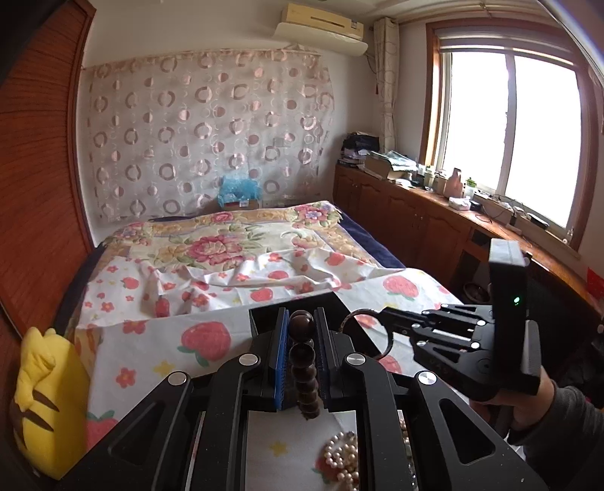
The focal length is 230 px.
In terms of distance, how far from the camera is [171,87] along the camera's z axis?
4.208 feet

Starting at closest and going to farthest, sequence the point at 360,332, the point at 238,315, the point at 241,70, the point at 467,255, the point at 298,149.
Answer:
1. the point at 360,332
2. the point at 238,315
3. the point at 467,255
4. the point at 241,70
5. the point at 298,149

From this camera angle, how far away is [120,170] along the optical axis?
1.428m

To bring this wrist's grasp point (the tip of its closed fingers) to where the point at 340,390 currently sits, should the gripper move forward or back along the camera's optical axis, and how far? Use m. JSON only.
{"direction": "back", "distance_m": 0.063}

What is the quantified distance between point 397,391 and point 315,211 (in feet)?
4.751

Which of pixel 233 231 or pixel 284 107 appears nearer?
pixel 233 231

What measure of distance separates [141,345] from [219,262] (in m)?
0.717

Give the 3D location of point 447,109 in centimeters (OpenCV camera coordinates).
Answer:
(127.0, -128.2, 142.0)

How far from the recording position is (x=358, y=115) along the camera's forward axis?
2028 mm

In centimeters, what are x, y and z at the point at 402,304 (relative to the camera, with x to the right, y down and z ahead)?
(19.2, 9.0, 40.6)

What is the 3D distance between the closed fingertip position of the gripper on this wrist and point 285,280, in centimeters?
74.5

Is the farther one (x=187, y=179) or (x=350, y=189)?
(x=350, y=189)

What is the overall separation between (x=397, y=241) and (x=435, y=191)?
0.532m

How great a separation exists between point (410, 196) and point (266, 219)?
1.008 metres

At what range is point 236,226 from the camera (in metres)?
1.268

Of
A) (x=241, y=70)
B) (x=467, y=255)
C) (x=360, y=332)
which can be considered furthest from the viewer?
(x=241, y=70)

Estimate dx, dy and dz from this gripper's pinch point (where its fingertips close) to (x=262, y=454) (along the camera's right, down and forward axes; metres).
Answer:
(-0.042, 0.176, 0.048)

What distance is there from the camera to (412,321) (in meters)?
0.205

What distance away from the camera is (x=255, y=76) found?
4.962 ft

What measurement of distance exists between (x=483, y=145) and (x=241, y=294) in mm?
1978

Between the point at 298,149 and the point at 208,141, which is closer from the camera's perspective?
the point at 208,141

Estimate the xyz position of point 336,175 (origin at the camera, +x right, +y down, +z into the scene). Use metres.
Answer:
(0.362, -0.834, 2.271)

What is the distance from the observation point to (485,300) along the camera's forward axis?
124.6 centimetres

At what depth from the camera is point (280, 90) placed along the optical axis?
5.418ft

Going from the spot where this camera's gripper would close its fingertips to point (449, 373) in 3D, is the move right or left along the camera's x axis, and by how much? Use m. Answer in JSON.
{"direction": "right", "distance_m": 0.110}

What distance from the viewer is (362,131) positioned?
7.007ft

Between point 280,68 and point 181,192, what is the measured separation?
140.8 cm
